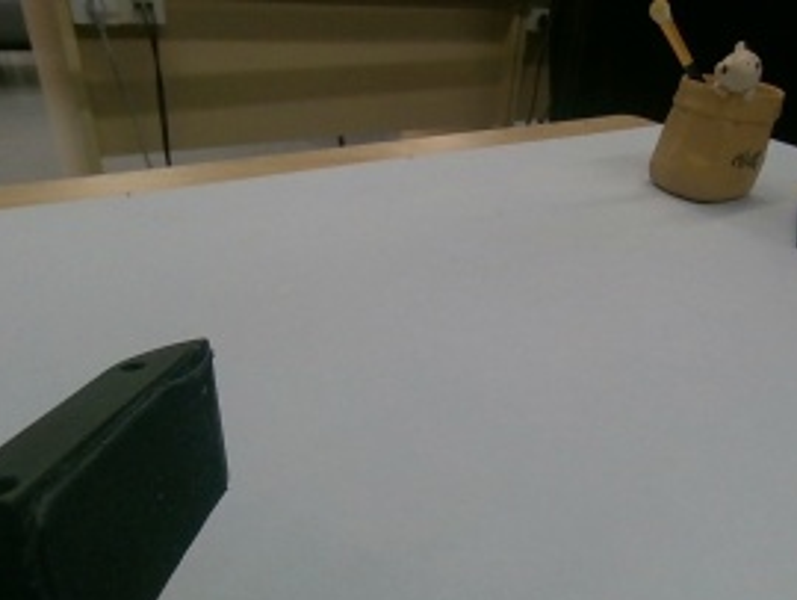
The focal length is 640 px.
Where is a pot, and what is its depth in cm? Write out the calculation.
Position in the image: (718, 140)
Edges: (669, 122), (767, 155)
Apparent size = sqrt((767 - 669)^2 + (155 - 122)^2) = 103 px
Real size: about 7.5 cm
Depth = focal length * real size / apparent size = 640 * 7.5 / 103 = 46.6 cm
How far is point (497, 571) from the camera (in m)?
0.18
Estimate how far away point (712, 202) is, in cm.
46.6
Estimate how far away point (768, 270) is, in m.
0.38
